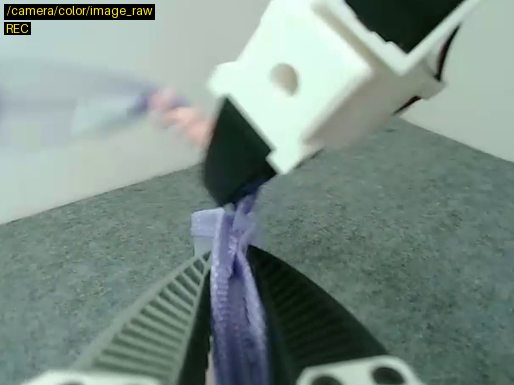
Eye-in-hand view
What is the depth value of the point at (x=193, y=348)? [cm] 8.9 cm
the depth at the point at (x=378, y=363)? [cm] 7.6 cm
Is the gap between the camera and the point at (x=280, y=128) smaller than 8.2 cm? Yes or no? no
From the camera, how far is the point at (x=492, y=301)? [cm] 44.6 cm
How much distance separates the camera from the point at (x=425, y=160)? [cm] 66.0 cm
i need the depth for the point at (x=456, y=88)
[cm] 73.0 cm
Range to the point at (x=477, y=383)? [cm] 37.2 cm
